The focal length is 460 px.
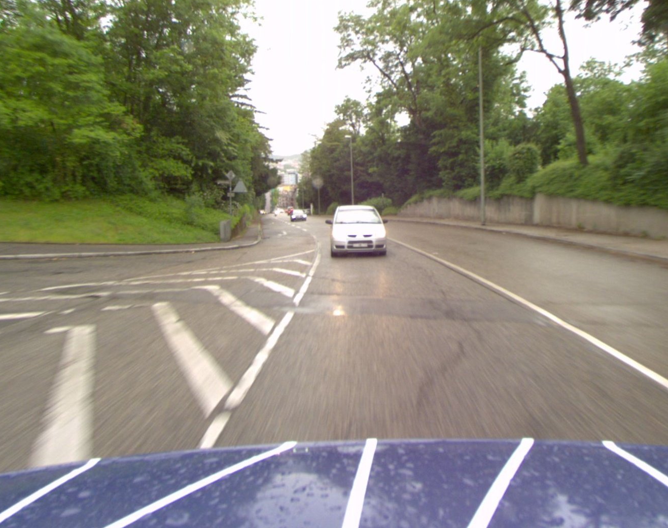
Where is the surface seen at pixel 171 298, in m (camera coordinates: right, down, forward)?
(-2.84, 0.58, 8.67)

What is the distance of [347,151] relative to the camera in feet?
218

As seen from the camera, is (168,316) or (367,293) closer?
(168,316)

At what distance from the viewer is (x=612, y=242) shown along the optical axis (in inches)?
510

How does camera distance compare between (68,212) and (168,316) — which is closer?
(168,316)

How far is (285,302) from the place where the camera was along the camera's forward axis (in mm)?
8007

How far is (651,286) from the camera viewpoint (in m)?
7.73

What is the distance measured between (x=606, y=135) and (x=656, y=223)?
15037mm

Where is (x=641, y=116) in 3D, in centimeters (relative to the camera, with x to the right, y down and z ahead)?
(1521, -720, 2075)

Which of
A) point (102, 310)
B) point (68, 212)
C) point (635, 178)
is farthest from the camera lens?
point (68, 212)

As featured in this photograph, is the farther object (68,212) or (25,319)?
(68,212)

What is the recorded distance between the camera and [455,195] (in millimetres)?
30959

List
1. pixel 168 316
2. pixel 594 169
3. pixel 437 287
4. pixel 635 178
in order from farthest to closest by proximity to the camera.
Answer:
pixel 594 169 → pixel 635 178 → pixel 437 287 → pixel 168 316

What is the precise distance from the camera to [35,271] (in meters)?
12.5

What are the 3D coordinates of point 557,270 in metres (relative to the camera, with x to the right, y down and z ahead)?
(4.92, 0.13, 9.77)

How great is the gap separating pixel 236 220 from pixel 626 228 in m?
20.2

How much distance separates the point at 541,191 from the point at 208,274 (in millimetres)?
14652

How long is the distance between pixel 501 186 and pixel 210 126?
16440mm

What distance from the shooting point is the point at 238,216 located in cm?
2939

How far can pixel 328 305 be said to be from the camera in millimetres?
7558

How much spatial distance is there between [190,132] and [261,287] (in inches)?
769

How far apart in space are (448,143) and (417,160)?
21.2 feet

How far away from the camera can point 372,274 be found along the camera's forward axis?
10602mm
